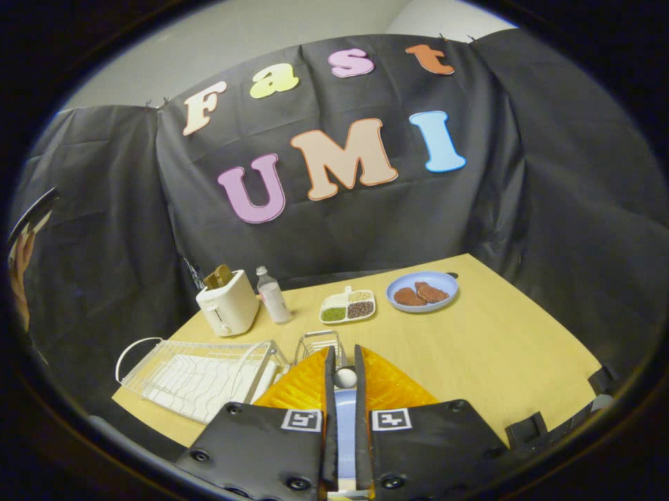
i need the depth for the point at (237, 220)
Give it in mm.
Approx. 977 mm.
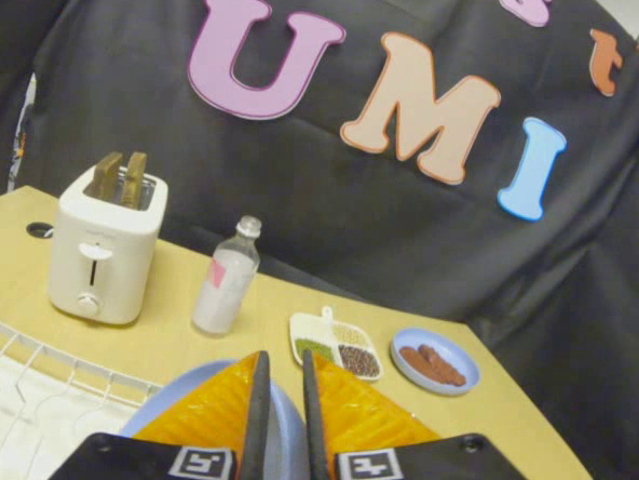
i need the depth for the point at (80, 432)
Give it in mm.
Approx. 222 mm.
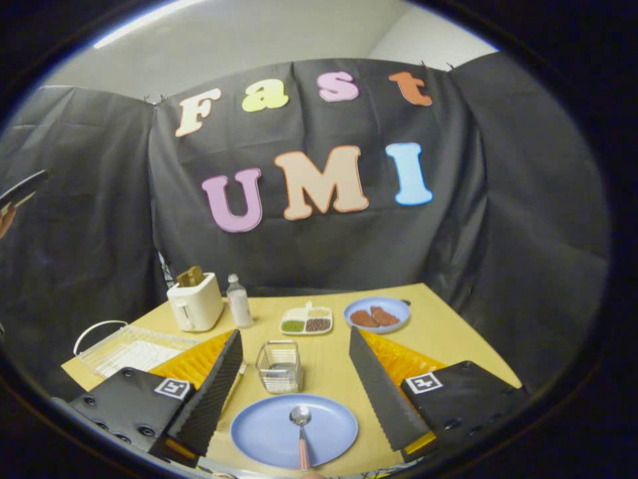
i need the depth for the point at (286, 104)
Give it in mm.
Approx. 855 mm.
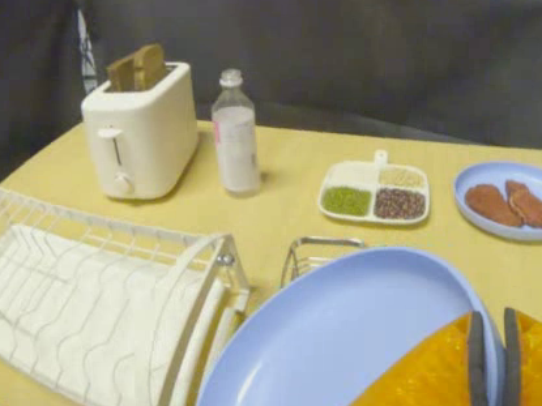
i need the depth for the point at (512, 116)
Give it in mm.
Approx. 758 mm.
